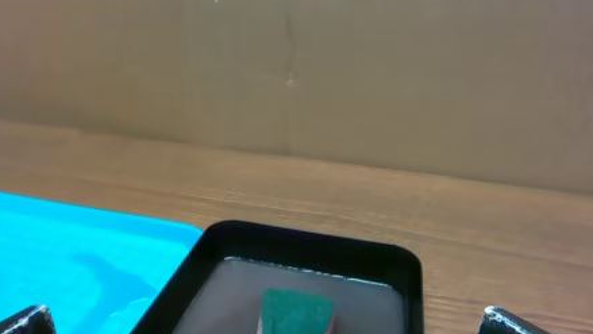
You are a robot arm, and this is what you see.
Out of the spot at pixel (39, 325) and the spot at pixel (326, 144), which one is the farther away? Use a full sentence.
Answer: Checking the spot at pixel (39, 325) against the spot at pixel (326, 144), the farther from the camera turns out to be the spot at pixel (326, 144).
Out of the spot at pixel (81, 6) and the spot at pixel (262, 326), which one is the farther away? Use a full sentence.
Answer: Checking the spot at pixel (81, 6) against the spot at pixel (262, 326), the farther from the camera turns out to be the spot at pixel (81, 6).
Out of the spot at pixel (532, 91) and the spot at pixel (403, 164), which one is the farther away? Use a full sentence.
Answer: Checking the spot at pixel (532, 91) against the spot at pixel (403, 164), the farther from the camera turns out to be the spot at pixel (403, 164).
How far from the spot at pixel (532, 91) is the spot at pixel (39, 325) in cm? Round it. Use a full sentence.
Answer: distance from the spot at pixel (39, 325) to the spot at pixel (532, 91) is roughly 57 cm
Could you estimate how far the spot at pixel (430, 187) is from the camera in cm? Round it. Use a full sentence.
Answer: The spot at pixel (430, 187) has a depth from the camera of 58 cm.
